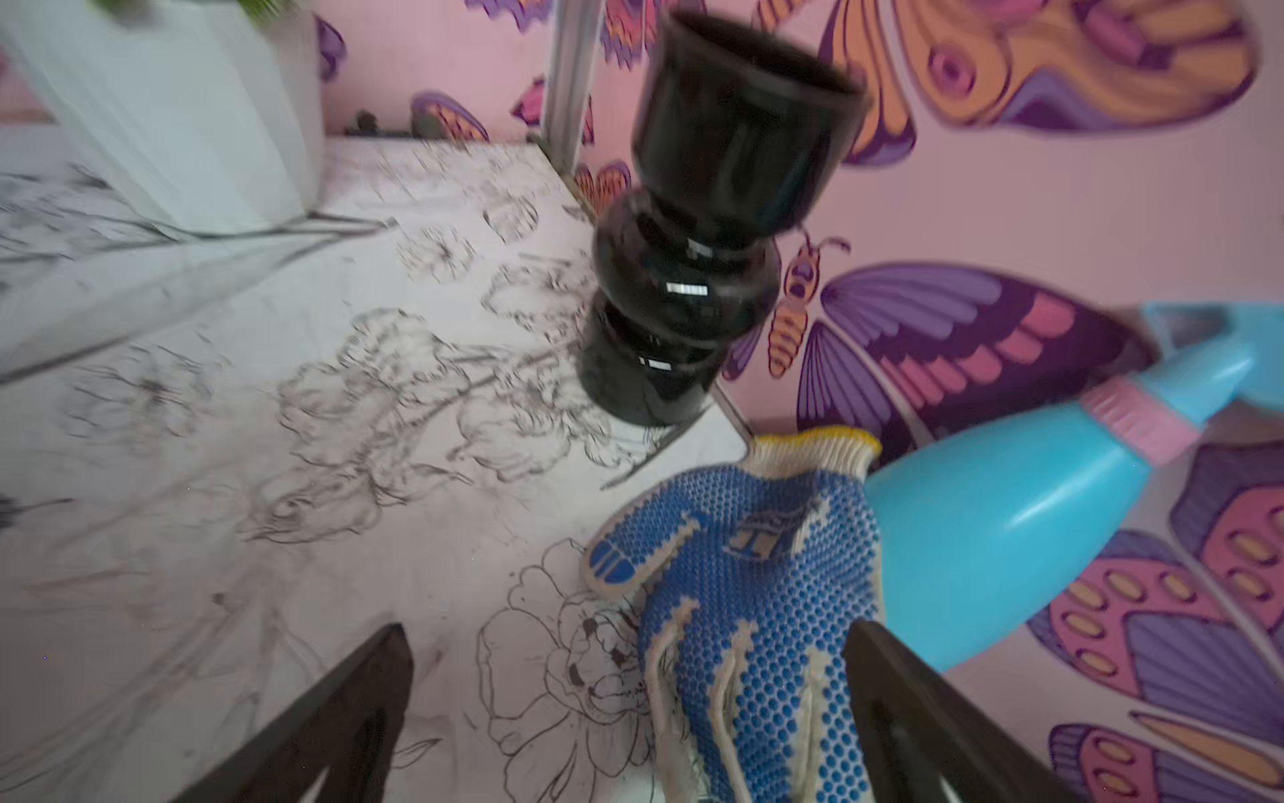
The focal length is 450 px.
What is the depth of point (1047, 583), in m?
0.18
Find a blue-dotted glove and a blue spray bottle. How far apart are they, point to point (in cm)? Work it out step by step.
Blue-dotted glove: at (751, 542), depth: about 22.1 cm
Blue spray bottle: at (1005, 506), depth: about 17.8 cm
Offset in the image plane: about 9.3 cm
Depth offset = 22.1 - 17.8 = 4.3 cm
Total distance = sqrt(offset in the image plane^2 + depth offset^2) = sqrt(9.3^2 + 4.3^2) = 10.2 cm
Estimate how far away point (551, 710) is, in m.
0.18
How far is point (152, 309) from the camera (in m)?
0.24
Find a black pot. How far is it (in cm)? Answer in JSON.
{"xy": [751, 118], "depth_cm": 16.1}
